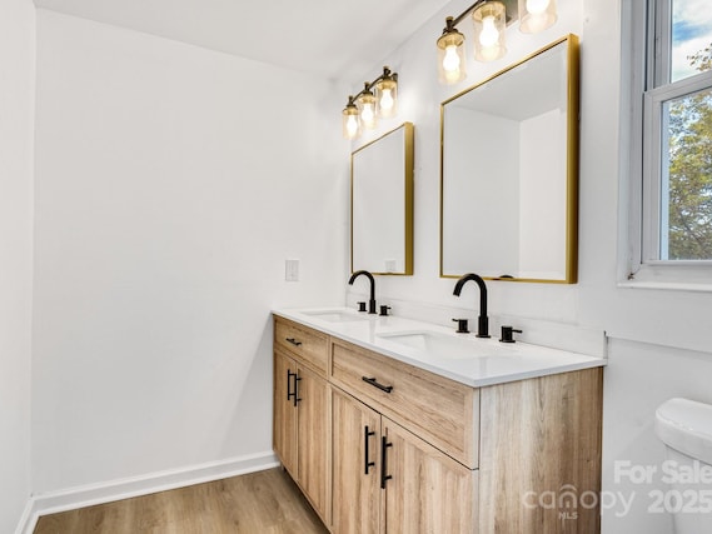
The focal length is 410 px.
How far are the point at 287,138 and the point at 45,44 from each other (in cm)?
118

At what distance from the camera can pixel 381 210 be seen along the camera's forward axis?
7.27 ft

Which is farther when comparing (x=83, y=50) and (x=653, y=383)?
(x=83, y=50)

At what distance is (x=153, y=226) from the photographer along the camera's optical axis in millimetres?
2040

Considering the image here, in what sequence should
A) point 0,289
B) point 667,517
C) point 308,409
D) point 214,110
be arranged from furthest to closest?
1. point 214,110
2. point 308,409
3. point 0,289
4. point 667,517

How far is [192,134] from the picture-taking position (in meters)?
2.12

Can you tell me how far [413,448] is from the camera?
1.16m

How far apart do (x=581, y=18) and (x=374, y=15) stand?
3.07 feet

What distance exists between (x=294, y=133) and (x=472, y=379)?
1.89 meters

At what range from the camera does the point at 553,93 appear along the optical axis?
1.33 meters

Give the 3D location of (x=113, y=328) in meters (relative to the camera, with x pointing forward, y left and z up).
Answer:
(1.96, 1.18, -0.30)

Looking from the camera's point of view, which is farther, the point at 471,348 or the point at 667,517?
the point at 471,348

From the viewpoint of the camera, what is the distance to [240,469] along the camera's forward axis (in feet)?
7.28

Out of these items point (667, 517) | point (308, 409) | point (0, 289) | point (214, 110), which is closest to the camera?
point (667, 517)

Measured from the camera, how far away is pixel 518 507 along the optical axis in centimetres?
101

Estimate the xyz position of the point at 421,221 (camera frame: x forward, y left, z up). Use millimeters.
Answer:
(1962, -307, 213)

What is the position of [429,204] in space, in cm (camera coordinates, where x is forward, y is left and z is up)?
(190, -34, 29)

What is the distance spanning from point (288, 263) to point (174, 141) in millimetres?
870

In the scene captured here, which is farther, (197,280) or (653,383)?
(197,280)

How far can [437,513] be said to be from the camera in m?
1.06

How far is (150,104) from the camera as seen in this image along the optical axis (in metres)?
2.04

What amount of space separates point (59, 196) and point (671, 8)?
7.70ft

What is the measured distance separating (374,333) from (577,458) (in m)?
0.72
